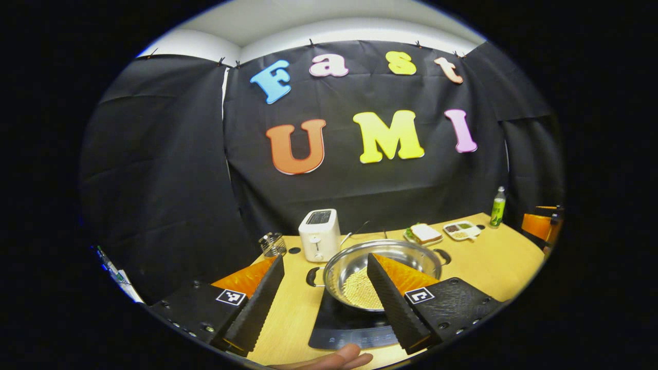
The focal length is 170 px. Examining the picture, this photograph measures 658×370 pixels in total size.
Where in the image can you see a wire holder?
(271, 244)

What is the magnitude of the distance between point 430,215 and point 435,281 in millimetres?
830

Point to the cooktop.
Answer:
(342, 329)

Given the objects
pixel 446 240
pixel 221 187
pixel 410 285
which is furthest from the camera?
pixel 221 187

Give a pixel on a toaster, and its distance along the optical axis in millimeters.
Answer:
[320,234], 486 millimeters

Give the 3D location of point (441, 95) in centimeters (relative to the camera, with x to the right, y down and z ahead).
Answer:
(67.7, -61.0, 64.5)

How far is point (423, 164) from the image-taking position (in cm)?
73.0

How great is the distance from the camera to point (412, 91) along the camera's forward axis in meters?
0.69

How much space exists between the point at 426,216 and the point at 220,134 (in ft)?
3.96

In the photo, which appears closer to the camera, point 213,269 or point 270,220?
point 213,269

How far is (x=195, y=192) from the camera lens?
0.56 metres

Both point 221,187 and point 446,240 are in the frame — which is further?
point 221,187

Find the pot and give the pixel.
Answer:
[361,288]

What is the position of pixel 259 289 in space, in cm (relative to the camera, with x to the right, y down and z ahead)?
(-4.1, 7.1, 7.4)

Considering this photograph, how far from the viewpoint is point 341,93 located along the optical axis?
74.7cm

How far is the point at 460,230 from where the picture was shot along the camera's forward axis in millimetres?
494

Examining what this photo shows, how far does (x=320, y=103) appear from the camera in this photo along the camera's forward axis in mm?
763

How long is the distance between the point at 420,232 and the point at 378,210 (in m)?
0.27

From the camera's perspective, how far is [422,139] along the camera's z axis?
2.364ft

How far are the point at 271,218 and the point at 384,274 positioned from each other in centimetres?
84.4

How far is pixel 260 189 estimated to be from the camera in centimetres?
81.2
